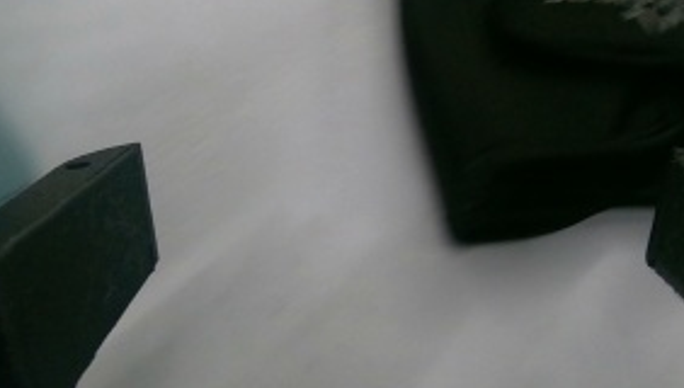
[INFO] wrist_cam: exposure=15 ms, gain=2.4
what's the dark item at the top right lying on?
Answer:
It's lying on a pale, whitish surface.
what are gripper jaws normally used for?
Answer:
grasping and holding objects
ok so pixel column 127, row 173 and pixel column 665, row 54, which one is further away from the camera in this shot
Answer in JSON.
Answer:
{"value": "pixel column 665, row 54"}
Which sits further from the lens, pixel column 658, row 360 or pixel column 86, row 270? Answer in JSON.
Answer:
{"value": "pixel column 658, row 360"}
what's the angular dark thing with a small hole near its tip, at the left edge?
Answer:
It's one of the gripper's fingers.
Is pixel column 100, row 243 nearer the camera than the spot at column 571, row 56 is? Answer in JSON.
Answer:
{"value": true}
Can you tell how far pixel column 636, row 355 is from the camera in metres? Answer in JSON.
Answer:
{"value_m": 0.143}
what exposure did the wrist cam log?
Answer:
15 ms
